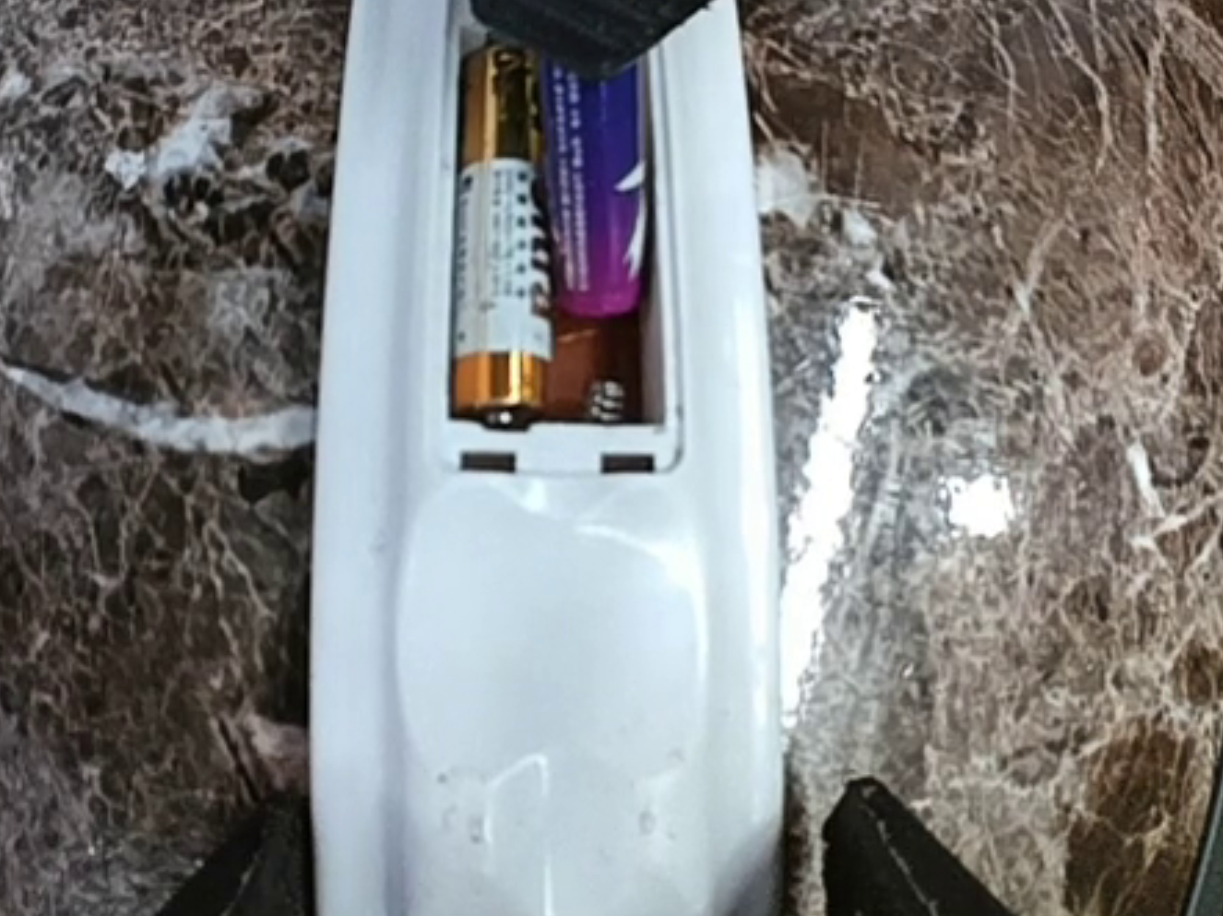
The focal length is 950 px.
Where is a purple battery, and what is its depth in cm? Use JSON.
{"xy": [596, 192], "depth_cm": 9.8}
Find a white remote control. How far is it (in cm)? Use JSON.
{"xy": [538, 607], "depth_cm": 8.6}
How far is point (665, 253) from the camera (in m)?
0.099
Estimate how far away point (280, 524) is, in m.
0.106
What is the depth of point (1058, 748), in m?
0.107
